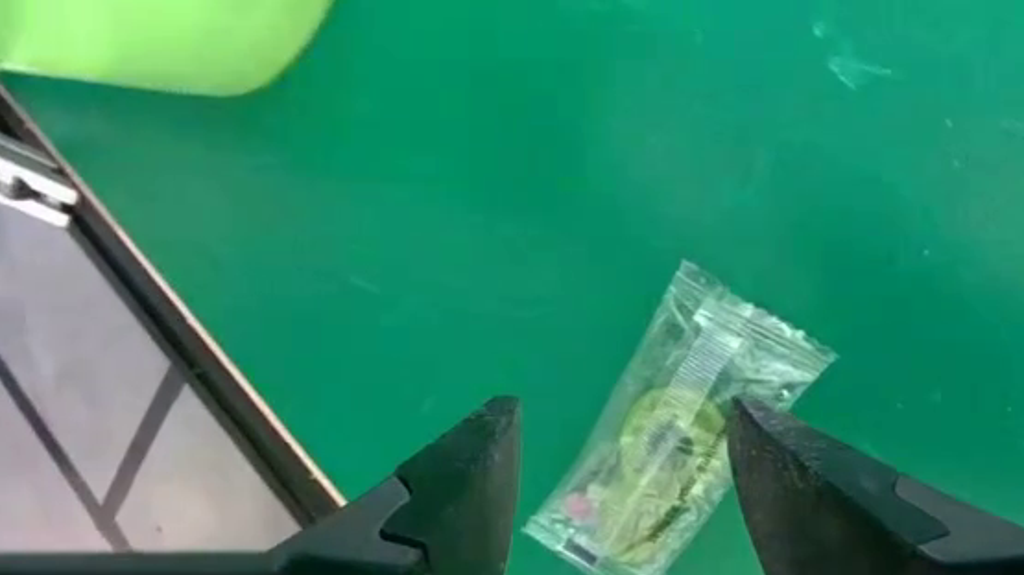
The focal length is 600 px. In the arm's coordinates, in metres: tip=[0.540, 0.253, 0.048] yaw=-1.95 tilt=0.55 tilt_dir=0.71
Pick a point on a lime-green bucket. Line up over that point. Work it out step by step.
Lime-green bucket: pixel (200, 46)
Spot straight below the gripper: (698, 396)
Offset right in the picture: about -0.130 m
Offset up in the picture: about 0.087 m
Picture right, in the arm's axes = (cos(yaw), sin(yaw)) = (cos(-1.95), sin(-1.95)) = (-0.370, -0.929)
Picture up, in the arm's axes = (-sin(yaw), cos(yaw)) = (0.929, -0.370)
Move = offset right * picture right + offset up * picture up = -0.130 * (-0.370, -0.929) + 0.087 * (0.929, -0.370) = (0.129, 0.089) m
Target = tip + move = (0.540, 0.253) + (0.129, 0.089) = (0.669, 0.342) m
Distance to move = sqrt(0.129^2 + 0.089^2) = 0.157 m
Lined up already (within 0.02 m)? 0.157 >= 0.02, so no
